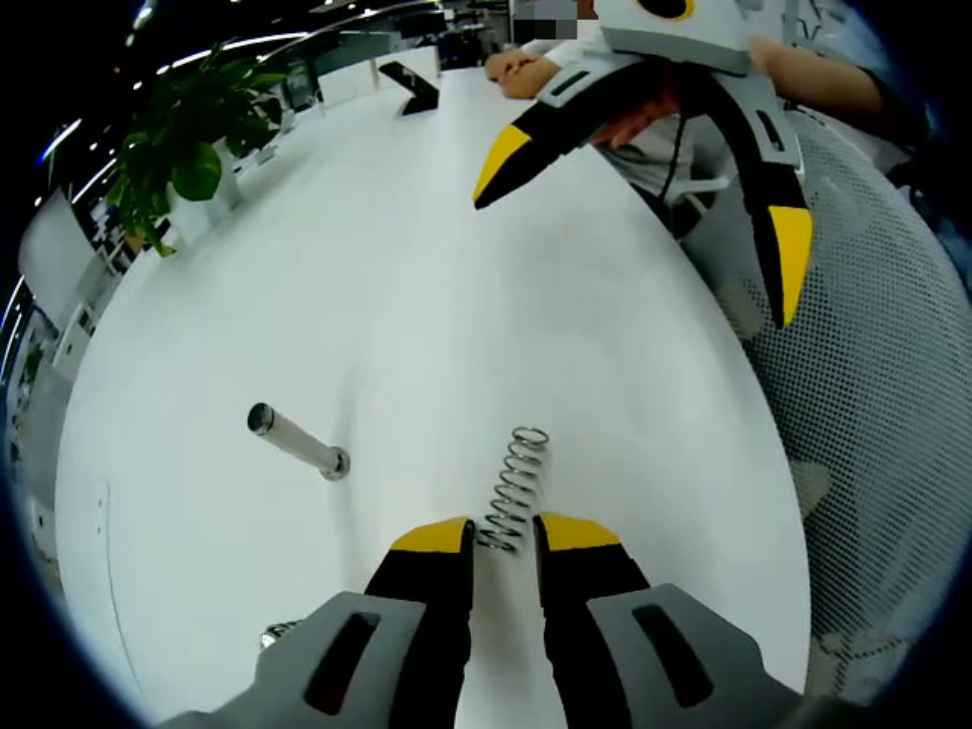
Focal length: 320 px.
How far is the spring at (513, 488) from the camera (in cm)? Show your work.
Actual size ≈ 1.8 cm
Edge pixels: (499, 483), (538, 497)
Size in pixels = sqrt((538 - 499)^2 + (497 - 483)^2) = 41 px
Depth = focal length * actual size / size in pixels = 320 * 1.8 / 41 = 14.0 cm
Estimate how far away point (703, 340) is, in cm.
16.6
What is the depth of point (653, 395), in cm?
15.1
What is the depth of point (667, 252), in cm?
20.7
